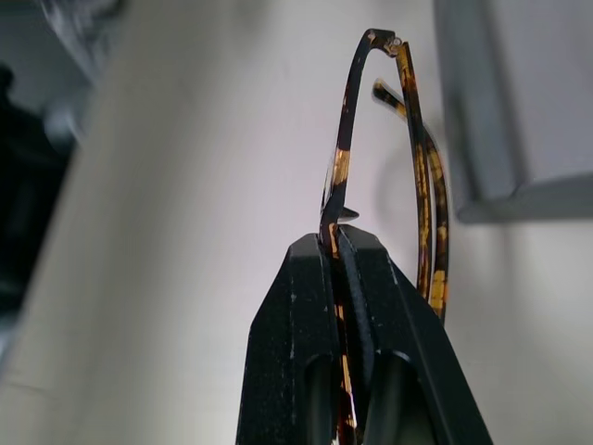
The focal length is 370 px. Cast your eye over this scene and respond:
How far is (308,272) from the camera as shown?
73 mm

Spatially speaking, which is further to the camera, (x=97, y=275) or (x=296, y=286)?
(x=97, y=275)

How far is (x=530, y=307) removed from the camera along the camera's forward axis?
13.2 cm

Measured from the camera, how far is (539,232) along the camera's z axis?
0.465ft

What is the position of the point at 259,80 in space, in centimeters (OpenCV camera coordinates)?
(-1.8, -7.5, 19.6)

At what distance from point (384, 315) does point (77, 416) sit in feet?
0.53

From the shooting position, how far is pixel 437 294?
0.398 feet

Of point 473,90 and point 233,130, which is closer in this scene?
point 473,90

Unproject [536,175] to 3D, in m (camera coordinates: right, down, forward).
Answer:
(0.079, -0.014, 0.119)

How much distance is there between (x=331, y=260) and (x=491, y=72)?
0.10 metres

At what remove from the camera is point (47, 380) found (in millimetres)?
165

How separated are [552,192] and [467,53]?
0.217ft

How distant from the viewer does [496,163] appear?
0.13 m

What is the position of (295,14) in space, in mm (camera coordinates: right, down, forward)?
(1, -116, 207)

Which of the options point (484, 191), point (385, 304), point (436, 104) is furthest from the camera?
point (436, 104)

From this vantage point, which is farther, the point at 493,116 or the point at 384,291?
the point at 493,116

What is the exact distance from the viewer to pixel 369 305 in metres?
0.06

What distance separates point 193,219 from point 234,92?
7.3cm

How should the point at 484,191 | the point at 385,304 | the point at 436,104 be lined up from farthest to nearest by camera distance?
the point at 436,104 → the point at 484,191 → the point at 385,304

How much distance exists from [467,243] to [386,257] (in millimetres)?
86

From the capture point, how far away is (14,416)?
0.16 meters

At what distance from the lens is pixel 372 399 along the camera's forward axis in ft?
0.20

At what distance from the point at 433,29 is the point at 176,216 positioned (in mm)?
159
